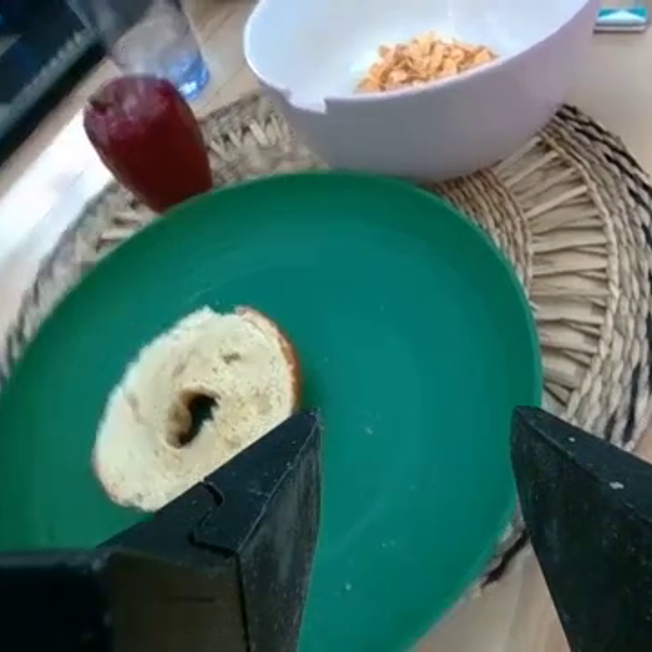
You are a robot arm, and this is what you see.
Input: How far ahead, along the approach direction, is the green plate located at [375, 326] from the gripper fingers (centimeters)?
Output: 17.5 centimeters along the approach axis.
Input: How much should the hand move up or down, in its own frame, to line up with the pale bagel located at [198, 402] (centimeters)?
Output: Move the gripper 6.8 centimeters down.
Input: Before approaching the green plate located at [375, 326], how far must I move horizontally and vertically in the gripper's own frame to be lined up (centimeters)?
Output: Shift 0.4 centimeters left and 4.1 centimeters down.
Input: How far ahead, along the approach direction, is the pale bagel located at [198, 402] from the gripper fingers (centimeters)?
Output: 14.6 centimeters along the approach axis.
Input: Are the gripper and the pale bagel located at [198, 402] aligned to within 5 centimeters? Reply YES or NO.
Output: NO.
